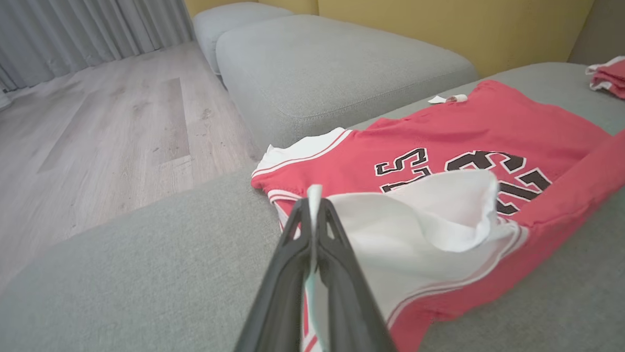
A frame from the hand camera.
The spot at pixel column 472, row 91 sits 42 centimeters from the camera.
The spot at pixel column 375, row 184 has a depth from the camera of 27 centimeters.
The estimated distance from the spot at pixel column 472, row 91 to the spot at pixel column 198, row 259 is 47 centimeters.
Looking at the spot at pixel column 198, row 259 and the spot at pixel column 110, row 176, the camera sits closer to the spot at pixel column 198, row 259.
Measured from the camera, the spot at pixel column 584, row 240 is 20 centimeters away.
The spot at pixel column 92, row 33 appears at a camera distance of 256 centimeters.
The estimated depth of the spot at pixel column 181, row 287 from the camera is 22 centimeters.
